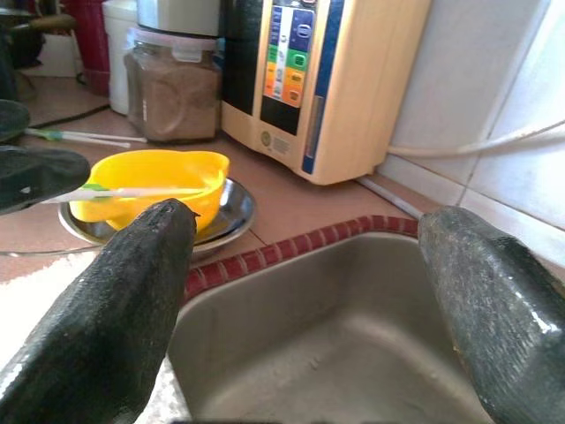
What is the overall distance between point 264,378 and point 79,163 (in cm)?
29.6

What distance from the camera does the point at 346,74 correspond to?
1.170 feet

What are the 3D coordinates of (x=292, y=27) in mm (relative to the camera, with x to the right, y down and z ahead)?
(9, -193, 382)

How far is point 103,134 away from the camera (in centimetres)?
50.8

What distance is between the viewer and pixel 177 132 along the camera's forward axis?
490mm

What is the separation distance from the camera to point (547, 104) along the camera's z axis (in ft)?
1.187

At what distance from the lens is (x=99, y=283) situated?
6.2cm

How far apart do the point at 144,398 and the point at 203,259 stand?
0.230 m

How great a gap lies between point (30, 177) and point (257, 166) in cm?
33.7

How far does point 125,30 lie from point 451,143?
0.487 meters

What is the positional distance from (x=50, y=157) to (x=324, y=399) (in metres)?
0.345

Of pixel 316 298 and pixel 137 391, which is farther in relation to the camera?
pixel 316 298

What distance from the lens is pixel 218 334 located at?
1.026 ft

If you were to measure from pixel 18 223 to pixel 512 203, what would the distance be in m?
0.500

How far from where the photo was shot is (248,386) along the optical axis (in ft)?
1.195

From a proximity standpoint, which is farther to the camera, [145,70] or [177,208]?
[145,70]

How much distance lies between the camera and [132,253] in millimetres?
69

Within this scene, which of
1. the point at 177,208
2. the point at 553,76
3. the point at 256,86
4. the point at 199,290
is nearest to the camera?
the point at 177,208

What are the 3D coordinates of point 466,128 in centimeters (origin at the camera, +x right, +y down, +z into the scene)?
(22.0, -9.3, 42.4)

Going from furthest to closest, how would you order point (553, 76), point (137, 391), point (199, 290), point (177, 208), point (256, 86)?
point (256, 86)
point (553, 76)
point (199, 290)
point (177, 208)
point (137, 391)

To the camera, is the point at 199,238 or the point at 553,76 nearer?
the point at 199,238

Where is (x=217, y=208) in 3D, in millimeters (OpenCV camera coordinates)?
(-56, 2, 300)

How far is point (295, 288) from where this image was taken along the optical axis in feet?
1.185
